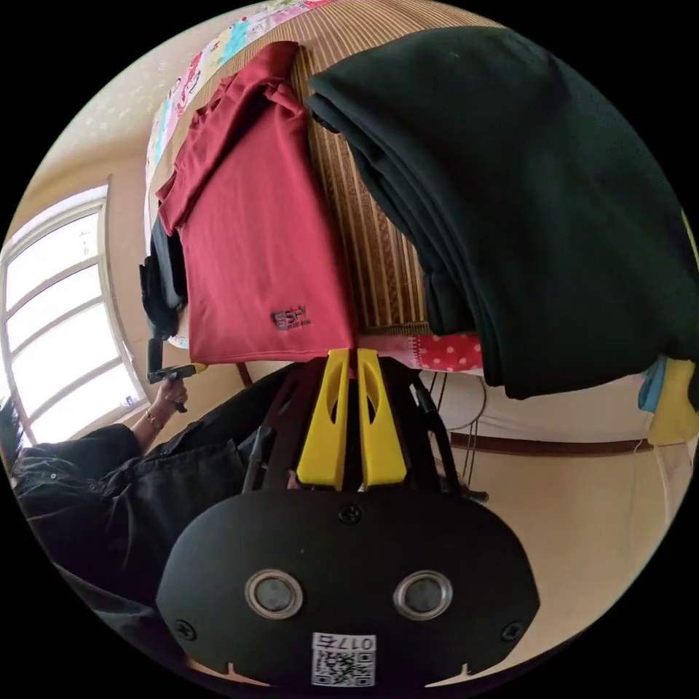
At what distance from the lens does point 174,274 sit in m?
0.429

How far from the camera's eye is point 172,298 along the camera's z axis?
18.62 inches

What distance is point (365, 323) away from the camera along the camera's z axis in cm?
22.6

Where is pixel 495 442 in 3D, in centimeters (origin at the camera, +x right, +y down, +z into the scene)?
(81.2, 47.0, 90.1)

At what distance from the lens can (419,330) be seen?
20.0 cm

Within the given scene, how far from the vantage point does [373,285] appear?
201 millimetres

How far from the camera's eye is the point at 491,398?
850mm

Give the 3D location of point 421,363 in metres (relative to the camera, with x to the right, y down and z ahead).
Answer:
(0.080, 0.007, 0.216)

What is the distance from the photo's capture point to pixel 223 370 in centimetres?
167.2

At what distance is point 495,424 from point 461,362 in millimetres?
1027

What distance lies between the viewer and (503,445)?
33.96 inches

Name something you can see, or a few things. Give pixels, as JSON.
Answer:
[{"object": "black garment", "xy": [524, 188]}]

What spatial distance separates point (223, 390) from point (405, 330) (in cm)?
195.2
